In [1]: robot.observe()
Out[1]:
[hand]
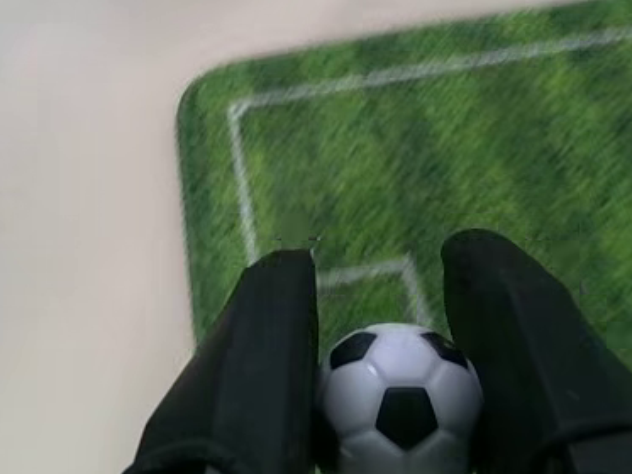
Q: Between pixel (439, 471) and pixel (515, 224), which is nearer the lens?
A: Pixel (439, 471)
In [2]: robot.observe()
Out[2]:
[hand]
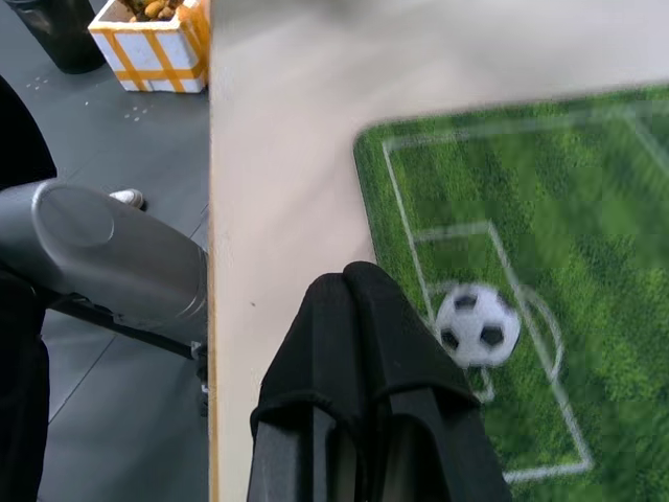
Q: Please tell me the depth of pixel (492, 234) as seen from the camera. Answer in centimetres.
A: 14 centimeters
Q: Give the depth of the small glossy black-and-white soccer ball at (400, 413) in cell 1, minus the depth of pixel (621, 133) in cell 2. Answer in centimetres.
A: -9 centimeters
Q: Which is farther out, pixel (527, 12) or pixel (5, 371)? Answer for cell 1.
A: Pixel (527, 12)
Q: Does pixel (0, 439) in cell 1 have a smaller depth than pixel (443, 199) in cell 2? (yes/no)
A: Yes
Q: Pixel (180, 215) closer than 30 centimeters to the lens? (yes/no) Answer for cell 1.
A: Yes
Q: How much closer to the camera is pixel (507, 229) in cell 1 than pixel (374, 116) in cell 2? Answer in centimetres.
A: 5 centimeters
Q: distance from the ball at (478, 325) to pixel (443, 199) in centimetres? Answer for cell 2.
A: 5 centimeters
